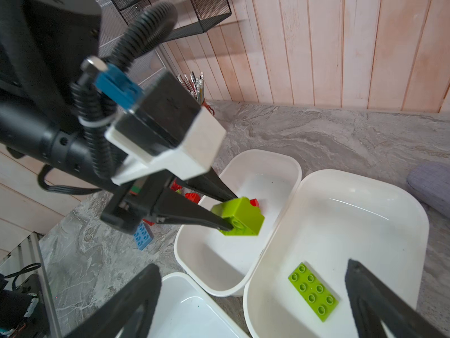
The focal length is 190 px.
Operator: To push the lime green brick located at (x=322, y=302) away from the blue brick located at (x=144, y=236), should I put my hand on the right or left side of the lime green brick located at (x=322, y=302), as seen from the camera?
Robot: left
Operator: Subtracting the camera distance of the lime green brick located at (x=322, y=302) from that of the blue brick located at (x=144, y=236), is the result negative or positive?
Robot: positive
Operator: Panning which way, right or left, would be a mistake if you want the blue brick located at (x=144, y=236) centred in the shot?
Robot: right
